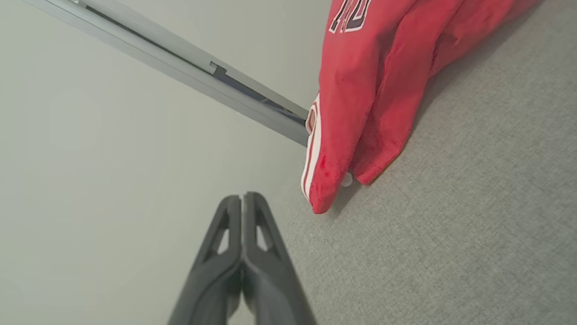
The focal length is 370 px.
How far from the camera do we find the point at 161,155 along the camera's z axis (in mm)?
760

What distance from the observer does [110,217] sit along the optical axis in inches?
31.35

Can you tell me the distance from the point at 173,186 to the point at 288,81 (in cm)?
34.0

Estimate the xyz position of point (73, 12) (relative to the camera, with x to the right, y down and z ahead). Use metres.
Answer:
(-0.391, -0.274, 0.620)

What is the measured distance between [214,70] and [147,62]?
0.13 meters

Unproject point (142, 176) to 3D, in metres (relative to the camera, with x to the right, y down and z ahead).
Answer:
(-0.324, 0.031, 0.771)

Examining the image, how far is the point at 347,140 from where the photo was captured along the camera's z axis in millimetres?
309

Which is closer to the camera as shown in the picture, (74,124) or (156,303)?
(74,124)

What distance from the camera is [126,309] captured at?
0.91 metres

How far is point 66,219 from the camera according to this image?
0.78 metres

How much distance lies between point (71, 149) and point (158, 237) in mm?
281

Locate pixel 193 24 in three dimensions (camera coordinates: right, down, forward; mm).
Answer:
(-179, -261, 675)

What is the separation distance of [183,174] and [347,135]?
55.5 centimetres

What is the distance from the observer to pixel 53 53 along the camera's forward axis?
643 millimetres

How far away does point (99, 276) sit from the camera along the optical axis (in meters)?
0.85

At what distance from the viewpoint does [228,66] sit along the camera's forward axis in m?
0.71

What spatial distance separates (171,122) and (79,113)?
18.6 centimetres

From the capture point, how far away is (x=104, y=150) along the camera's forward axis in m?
0.73

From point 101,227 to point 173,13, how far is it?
0.50 meters
